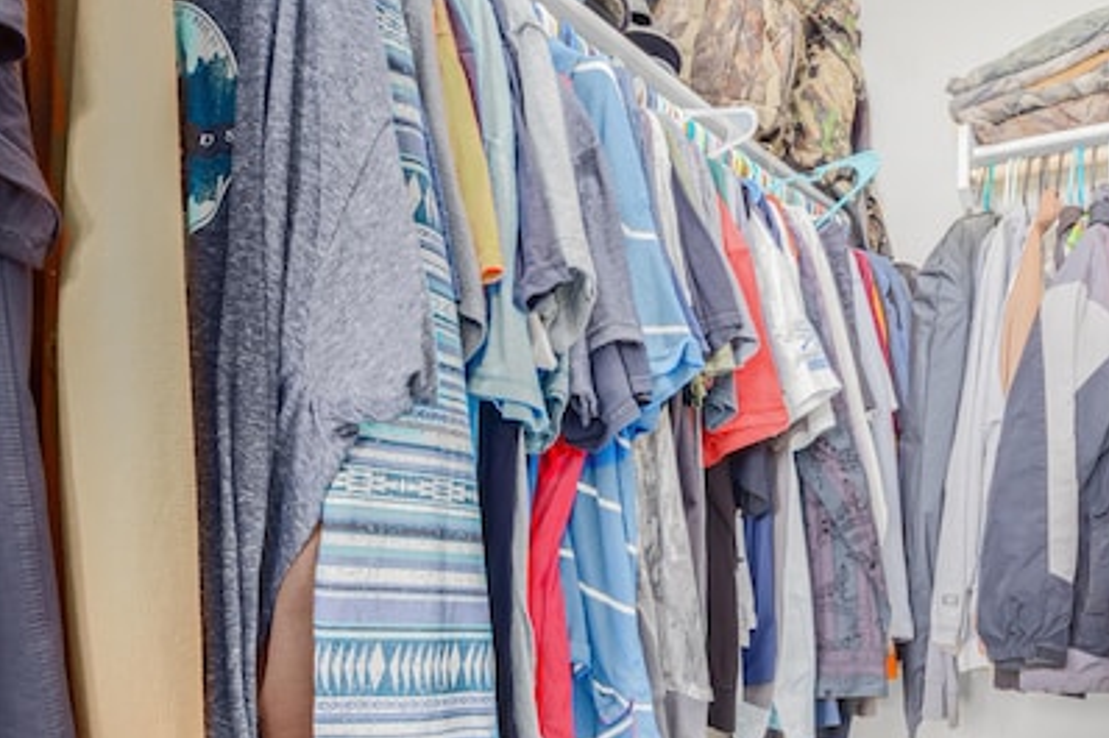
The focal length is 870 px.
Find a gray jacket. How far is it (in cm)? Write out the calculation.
Position in the image: (1063, 474)
Edge pixels: (1040, 686), (1102, 190)
Apparent size = √((1102 - 1040)² + (686 - 190)²) = 500 px
True size ≈ 72.9 cm
Depth = focal length · true size / apparent size = 870 · 72.9 / 500 = 126.8 cm
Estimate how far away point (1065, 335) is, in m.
1.290
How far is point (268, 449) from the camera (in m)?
0.687
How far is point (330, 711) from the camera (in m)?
0.656
